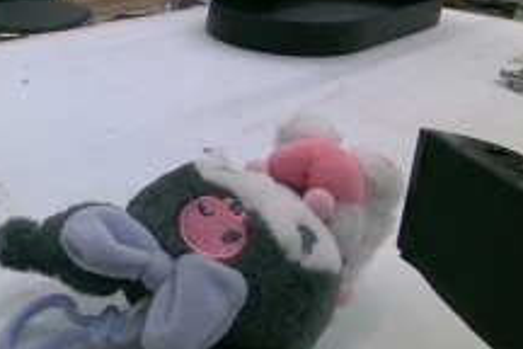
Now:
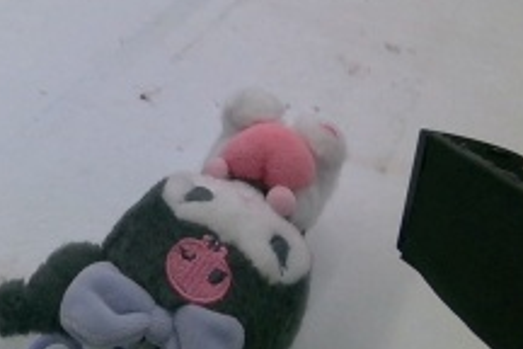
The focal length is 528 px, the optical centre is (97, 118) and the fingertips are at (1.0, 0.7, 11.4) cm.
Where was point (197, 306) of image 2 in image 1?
[202, 256]
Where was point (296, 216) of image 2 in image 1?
[335, 226]
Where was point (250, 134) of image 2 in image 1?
[298, 143]
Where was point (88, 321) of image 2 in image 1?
[87, 236]
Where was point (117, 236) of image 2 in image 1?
[139, 196]
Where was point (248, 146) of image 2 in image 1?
[293, 149]
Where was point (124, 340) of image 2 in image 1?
[118, 269]
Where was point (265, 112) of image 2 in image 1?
[319, 131]
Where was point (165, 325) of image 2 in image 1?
[165, 267]
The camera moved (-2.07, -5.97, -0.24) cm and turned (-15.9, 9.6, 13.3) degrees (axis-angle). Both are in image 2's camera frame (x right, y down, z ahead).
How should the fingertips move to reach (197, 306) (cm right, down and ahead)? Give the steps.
In image 1: (202, 256)
Lens distortion: small
With the camera's turn undone = (202, 256) rotated by (15.9, -9.6, -13.3) degrees = (122, 90)
Shift in y = 90 - 306 = -216 px
Pixels from centre = 90 - 118 = -28 px
Depth = (focal length · move down - pixels from centre · move ahead) / shift = (528 · (-5.97) - (-28) · (-0.24)) / (-216) = (-3152.16 - 6.72) / (-216) = -3158.88 / (-216) = 14.6 cm
Right of the camera = (x - centre x) · depth / focal length = (197 - 97) · 14.6 / 528 = 2.8 cm
Down from the camera = (y - centre y) · depth / focal length = (306 - 118) · 14.6 / 528 = 5.2 cm
Offset = (right, down, depth) - fingertips = (2.8, 5.2, 14.6) - (1.0, 0.7, 11.4) = (1.8, 4.5, 3.2) cm
Would the fingertips close on that exact spot? no
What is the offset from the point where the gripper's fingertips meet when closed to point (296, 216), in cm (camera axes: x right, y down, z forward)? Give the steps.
In image 1: (335, 226)
Lens distortion: small
With the camera's turn undone = (335, 226) rotated by (15.9, -9.6, -13.3) degrees = (235, 33)
Shift in y = 33 - 216 = -183 px
Pixels from centre = 33 - 118 = -85 px
Depth = (focal length · move down - pixels from centre · move ahead) / shift = (528 · (-5.97) - (-85) · (-0.24)) / (-183) = (-3152.16 - 20.4) / (-183) = -3172.56 / (-183) = 17.3 cm
Right of the camera = (x - centre x) · depth / focal length = (296 - 97) · 17.3 / 528 = 6.5 cm
Down from the camera = (y - centre y) · depth / focal length = (216 - 118) · 17.3 / 528 = 3.2 cm
Offset = (right, down, depth) - fingertips = (6.5, 3.2, 17.3) - (1.0, 0.7, 11.4) = (5.5, 2.5, 5.9) cm
Would the fingertips close on that exact spot? no
